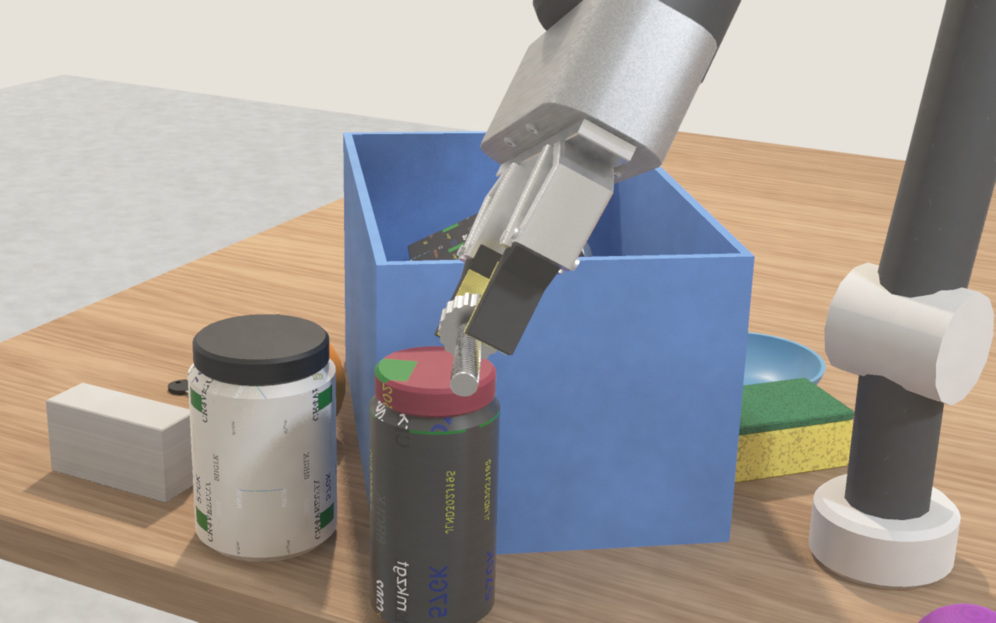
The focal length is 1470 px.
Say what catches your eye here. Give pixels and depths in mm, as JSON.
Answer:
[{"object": "sponge", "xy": [790, 431], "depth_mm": 903}, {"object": "block", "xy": [120, 441], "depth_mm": 861}]

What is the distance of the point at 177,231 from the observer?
4530 millimetres

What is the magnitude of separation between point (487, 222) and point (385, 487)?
0.657 ft

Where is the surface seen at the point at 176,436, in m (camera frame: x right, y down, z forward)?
(-0.188, 0.073, 0.857)

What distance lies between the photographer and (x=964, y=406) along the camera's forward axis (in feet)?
3.37

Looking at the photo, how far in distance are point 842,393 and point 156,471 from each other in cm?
48.4

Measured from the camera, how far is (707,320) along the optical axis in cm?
78.4

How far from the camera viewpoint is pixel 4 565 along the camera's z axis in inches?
102.32

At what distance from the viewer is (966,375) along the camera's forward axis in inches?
30.11

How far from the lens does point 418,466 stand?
27.41 inches

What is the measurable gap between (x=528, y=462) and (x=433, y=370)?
11.4 centimetres

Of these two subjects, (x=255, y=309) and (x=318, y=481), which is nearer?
(x=318, y=481)

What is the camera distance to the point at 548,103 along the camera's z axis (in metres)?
0.48

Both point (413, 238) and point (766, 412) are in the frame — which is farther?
point (413, 238)

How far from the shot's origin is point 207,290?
1.22m

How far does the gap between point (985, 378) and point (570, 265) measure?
0.68 metres

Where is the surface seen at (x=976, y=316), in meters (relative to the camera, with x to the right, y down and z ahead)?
(0.246, 0.003, 0.754)

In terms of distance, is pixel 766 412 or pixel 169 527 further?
pixel 766 412
